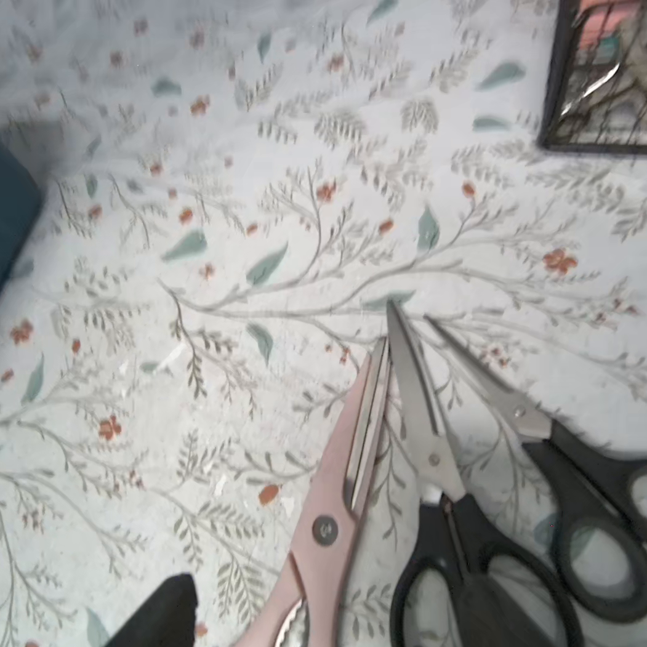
- the black-handled scissors at 592,481 sideways correction: 10.4 cm right.
- the pink scissors at 313,575 depth from viewpoint: 17.8 cm.
- the black-handled scissors at 592,481 approach depth from fingertips: 6.9 cm.
- gripper lateral delta to the pink scissors at 313,575: 1.0 cm left.
